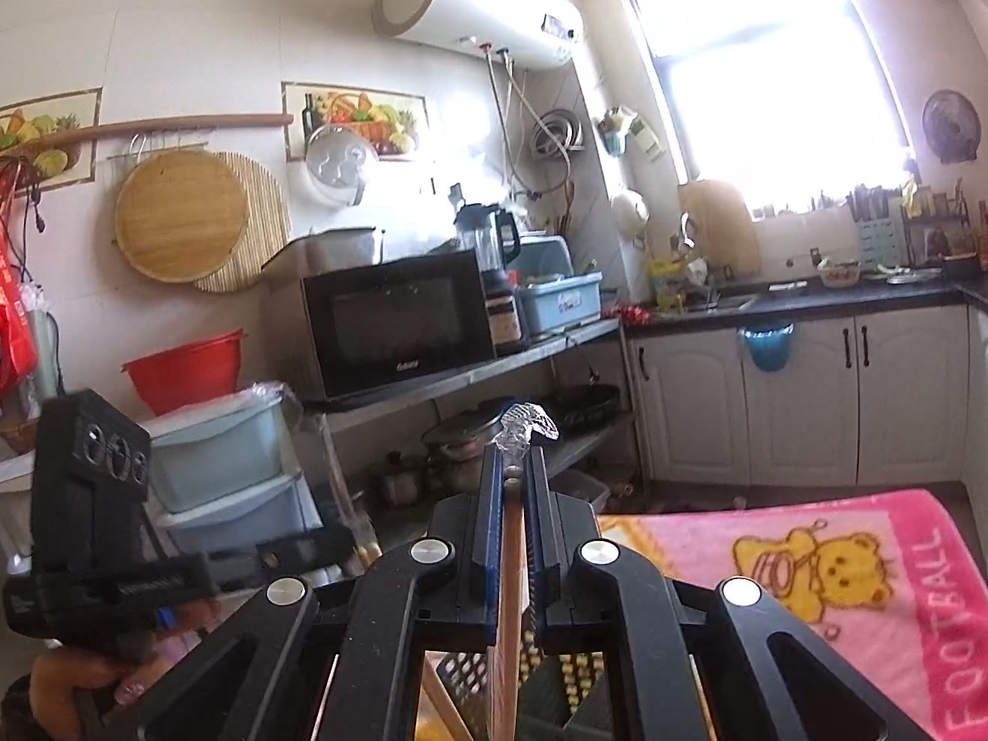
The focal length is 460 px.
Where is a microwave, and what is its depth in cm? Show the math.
Position in the image: (351, 330)
Opposite edges: (363, 267), (388, 385)
Span in the image = √((388 − 363)² + (385 − 267)²) = 121 px
Actual span ≈ 25.0 cm
Depth = focal length × actual span / span in the image = 460 × 25.0 / 121 = 95.0 cm
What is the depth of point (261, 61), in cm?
107.9
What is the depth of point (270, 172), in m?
1.123
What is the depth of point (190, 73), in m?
0.910
